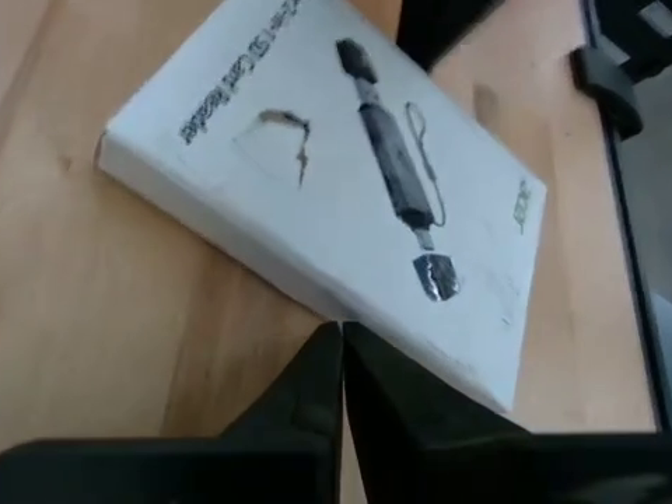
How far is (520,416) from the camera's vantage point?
144 mm

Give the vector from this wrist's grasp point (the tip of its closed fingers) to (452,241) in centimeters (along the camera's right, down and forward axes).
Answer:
(3.1, -2.3, 1.6)

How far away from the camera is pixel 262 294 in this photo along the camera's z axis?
0.357 ft

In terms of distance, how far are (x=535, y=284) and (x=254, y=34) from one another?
0.127m

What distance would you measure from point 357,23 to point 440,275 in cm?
7.6

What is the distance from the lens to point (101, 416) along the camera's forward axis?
0.270 feet

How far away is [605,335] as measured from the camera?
0.183 meters

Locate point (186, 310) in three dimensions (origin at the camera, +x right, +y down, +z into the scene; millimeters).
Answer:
(-33, 13, 97)

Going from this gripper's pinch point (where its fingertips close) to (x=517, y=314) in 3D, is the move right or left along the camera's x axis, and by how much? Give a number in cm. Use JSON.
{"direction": "right", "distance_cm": 5.1}

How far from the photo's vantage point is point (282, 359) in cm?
10.6

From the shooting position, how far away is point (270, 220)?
0.315 feet

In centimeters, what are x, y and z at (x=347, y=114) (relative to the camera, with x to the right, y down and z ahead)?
(0.3, -3.6, 11.8)

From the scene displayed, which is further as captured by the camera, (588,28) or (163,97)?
(588,28)

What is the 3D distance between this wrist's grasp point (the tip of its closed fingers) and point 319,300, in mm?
10

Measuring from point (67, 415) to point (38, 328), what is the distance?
17mm

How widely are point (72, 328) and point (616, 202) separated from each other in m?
0.232

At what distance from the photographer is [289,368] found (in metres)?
0.079

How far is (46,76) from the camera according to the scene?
0.096 meters

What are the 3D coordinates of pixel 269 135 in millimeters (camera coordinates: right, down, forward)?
(-15, -27, 102)

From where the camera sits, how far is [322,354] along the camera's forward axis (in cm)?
8.5

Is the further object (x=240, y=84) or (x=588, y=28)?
(x=588, y=28)

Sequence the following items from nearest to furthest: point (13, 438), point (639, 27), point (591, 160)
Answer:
point (13, 438), point (591, 160), point (639, 27)

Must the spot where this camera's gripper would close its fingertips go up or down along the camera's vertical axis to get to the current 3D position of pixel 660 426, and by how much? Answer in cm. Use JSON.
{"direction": "down", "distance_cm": 4.7}

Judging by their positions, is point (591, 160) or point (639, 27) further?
point (639, 27)

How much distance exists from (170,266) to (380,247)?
0.049 meters

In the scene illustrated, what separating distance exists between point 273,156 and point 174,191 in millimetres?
24

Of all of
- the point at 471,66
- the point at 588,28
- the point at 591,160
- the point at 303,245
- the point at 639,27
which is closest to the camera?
the point at 303,245
